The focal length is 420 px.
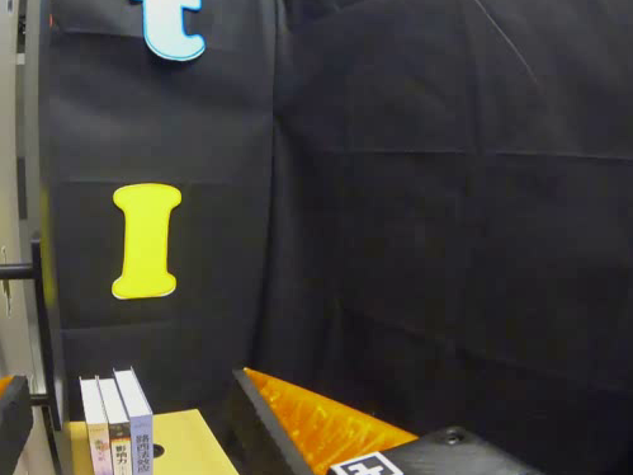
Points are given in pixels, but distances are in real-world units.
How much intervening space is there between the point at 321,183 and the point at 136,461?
2.216 ft

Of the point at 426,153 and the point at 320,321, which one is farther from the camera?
the point at 320,321

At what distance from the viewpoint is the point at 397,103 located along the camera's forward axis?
27.74 inches

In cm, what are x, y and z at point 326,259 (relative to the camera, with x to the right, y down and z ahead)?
(2.3, 5.2, 87.0)

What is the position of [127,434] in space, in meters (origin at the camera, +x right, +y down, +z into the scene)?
(-0.212, 0.305, 0.442)

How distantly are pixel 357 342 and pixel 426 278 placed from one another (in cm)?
21.8

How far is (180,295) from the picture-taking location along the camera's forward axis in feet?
2.85

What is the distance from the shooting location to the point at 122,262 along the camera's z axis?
77.0cm

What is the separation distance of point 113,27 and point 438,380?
1.00 m

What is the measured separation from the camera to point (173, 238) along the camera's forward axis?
0.83 metres

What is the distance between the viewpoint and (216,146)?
2.807ft

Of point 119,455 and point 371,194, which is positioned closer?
point 119,455

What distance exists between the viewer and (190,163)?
32.46 inches

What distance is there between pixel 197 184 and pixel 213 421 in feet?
2.39

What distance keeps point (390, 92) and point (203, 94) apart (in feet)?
1.33

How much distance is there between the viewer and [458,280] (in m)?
0.66

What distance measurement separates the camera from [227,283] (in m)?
0.94

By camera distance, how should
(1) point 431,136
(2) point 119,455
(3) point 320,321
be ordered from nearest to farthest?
(2) point 119,455, (1) point 431,136, (3) point 320,321

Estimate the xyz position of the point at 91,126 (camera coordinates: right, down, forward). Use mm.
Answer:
(-427, -250, 677)

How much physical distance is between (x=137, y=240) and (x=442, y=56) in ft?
2.36

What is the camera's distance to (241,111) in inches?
34.72

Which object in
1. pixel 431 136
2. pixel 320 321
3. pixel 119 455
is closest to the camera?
pixel 119 455

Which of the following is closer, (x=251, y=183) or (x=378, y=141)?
(x=378, y=141)
